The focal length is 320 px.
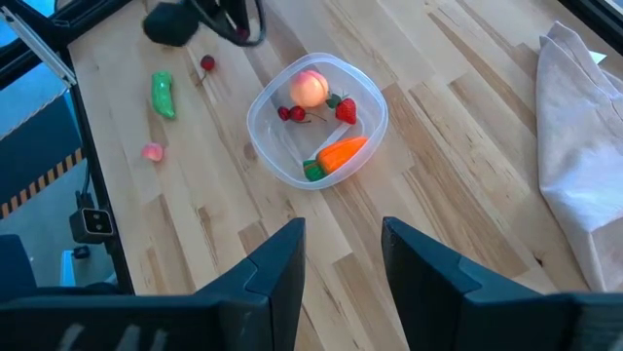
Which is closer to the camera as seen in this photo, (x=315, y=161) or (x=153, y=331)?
(x=153, y=331)

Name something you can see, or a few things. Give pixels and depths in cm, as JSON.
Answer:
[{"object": "orange carrot", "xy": [340, 154], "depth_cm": 41.7}]

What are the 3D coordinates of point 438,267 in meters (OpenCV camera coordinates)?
(0.027, 0.020, 0.069)

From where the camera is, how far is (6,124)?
63.2 centimetres

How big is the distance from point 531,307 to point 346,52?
0.489 metres

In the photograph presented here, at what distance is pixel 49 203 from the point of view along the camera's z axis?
55.3 cm

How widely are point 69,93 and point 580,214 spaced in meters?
0.837

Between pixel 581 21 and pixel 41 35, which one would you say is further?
pixel 41 35

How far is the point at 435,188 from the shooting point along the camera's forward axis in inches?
15.86

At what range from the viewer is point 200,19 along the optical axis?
30.9cm

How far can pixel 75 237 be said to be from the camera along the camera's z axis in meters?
0.453

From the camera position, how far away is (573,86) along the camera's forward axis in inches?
14.66

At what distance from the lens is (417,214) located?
40.0 centimetres

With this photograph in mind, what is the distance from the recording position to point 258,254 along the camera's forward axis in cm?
7.6

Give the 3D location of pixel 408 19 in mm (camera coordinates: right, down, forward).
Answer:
(139, -240, 475)

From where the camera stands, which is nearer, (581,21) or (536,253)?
(536,253)

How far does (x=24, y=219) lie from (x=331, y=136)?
0.569 meters

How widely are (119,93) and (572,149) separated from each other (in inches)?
27.60
